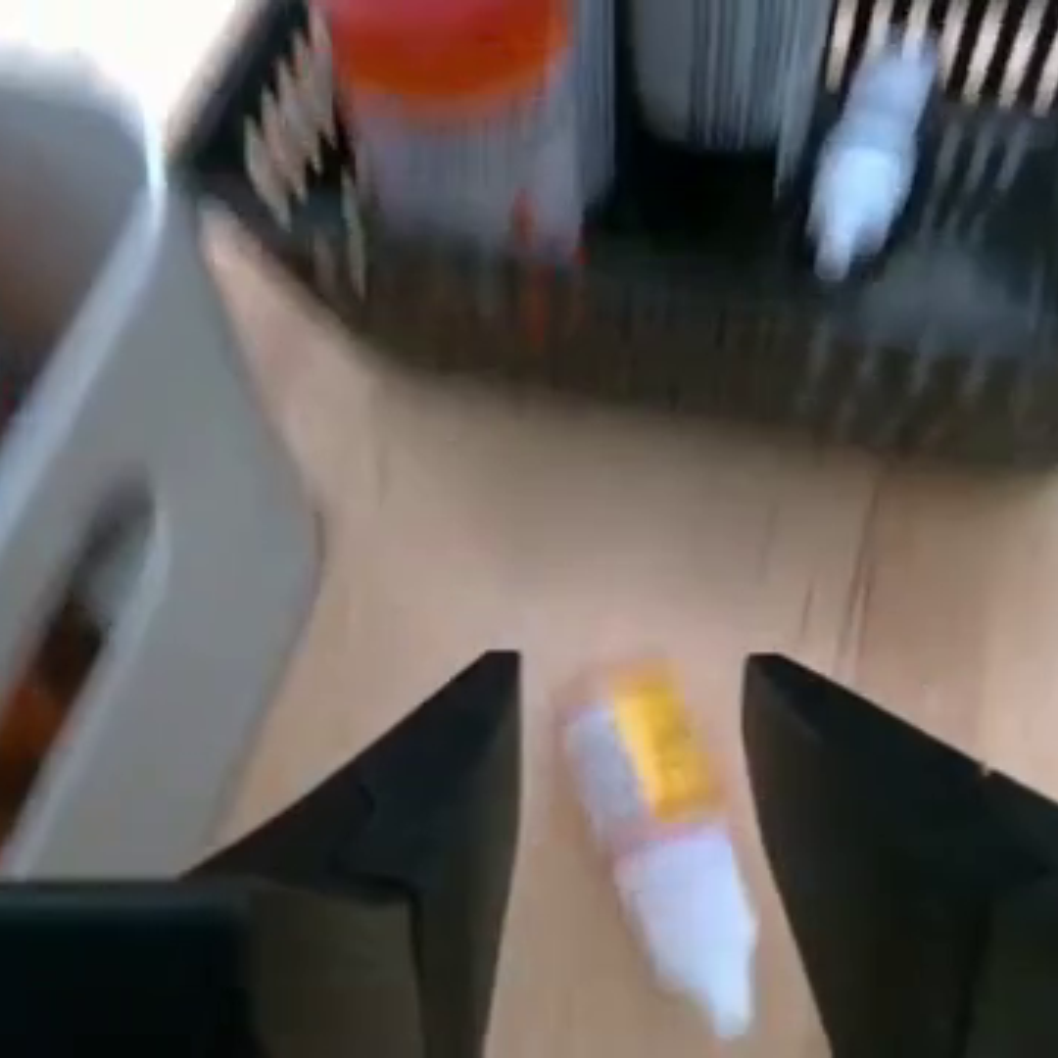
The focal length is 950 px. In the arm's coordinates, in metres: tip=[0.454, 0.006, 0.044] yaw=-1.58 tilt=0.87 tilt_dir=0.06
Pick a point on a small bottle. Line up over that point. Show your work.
Small bottle: at (639, 762)
Spot straight below the gripper: (641, 800)
Offset right in the image ≈ 0.000 m
Offset up in the image ≈ 0.006 m
Image right, in the arm's axes = (cos(yaw), sin(yaw)) = (cos(-1.58), sin(-1.58)) = (-0.009, -1.000)
Image up, in the arm's axes = (-sin(yaw), cos(yaw)) = (1.000, -0.009)
Move = offset right × image right + offset up × image up = 0.000 × (-0.009, -1.000) + 0.006 × (1.000, -0.009) = (0.006, 0.000) m
Goal = tip + move = (0.454, 0.006) + (0.006, 0.000) = (0.460, 0.006) m
Length of the move = √(0.006² + 0.000²) = 0.006 m
Lined up already (within 0.02 m)? 0.006 < 0.02, so yes
